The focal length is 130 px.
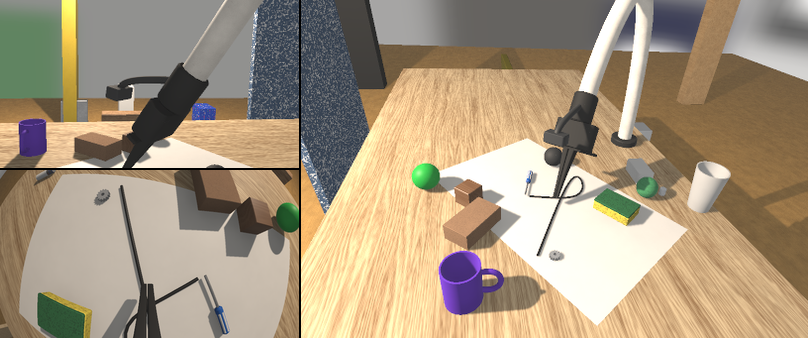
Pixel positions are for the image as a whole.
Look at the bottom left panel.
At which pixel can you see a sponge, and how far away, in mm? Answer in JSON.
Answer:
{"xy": [63, 317], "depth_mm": 139}

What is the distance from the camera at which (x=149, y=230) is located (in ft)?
0.612

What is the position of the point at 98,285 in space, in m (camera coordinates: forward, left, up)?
(0.176, 0.076, -0.046)

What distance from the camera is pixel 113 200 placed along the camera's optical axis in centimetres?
19.7

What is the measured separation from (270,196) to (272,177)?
11.4 cm

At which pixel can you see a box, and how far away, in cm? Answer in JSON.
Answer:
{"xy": [215, 191], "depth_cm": 15.3}

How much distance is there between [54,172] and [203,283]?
42.2 centimetres

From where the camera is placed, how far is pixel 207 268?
0.175 metres

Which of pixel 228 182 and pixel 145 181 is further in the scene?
pixel 145 181

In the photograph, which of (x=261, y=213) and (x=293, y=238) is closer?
(x=261, y=213)

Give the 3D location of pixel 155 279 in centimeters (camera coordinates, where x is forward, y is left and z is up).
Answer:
(17.5, -0.8, -3.6)

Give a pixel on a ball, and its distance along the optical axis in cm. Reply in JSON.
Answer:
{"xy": [286, 217], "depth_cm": 14.3}

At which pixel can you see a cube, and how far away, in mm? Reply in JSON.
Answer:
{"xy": [254, 216], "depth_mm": 141}

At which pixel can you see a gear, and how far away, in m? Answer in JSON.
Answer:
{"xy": [103, 195], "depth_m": 0.191}

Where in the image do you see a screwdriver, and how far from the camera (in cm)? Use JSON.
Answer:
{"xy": [219, 311], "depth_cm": 15.2}

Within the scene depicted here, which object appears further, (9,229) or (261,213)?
(9,229)

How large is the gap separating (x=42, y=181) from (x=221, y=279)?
1.539ft

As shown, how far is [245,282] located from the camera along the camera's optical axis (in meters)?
0.169

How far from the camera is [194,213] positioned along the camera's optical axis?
0.189 m

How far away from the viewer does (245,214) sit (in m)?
0.161

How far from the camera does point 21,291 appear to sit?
175 millimetres

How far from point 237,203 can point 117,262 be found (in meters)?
0.203

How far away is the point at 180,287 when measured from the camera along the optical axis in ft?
0.554
